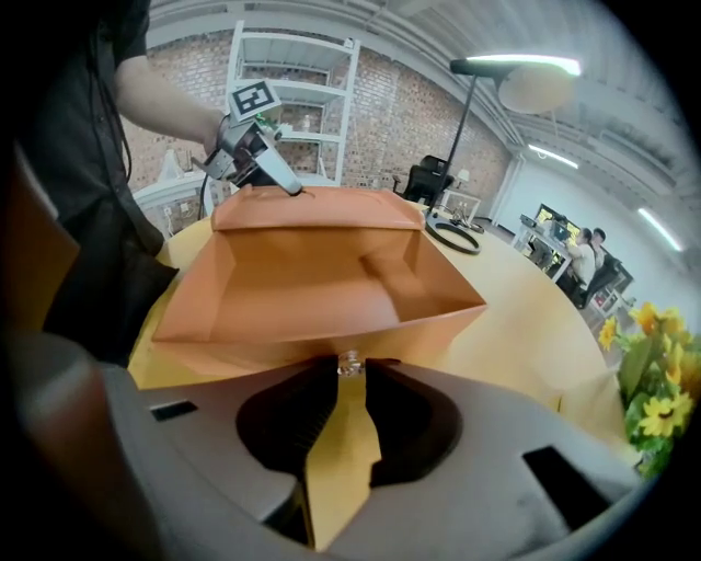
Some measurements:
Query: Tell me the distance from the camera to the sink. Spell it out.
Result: no sink in this image
